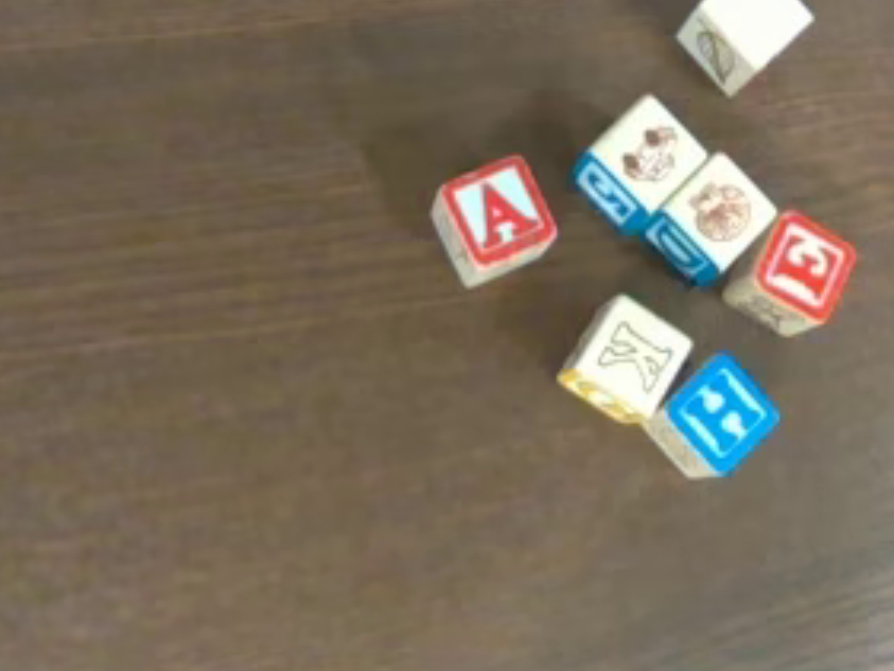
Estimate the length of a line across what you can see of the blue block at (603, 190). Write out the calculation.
Actual size ≈ 3.4 cm
Edges: (575, 162), (645, 231)
Size in the image = √((645 - 575)² + (231 - 162)²) = 98 px
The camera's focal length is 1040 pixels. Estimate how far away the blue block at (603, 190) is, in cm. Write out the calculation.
Distance = focal length × actual size / size in the image = 1040 × 3.4 / 98 = 36.1 cm
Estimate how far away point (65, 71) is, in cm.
34.2
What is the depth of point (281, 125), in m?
0.355
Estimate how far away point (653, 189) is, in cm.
34.9
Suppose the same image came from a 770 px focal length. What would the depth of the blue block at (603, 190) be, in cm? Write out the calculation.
Distance = focal length × actual size / size in the image = 770 × 3.4 / 98 = 26.7 cm
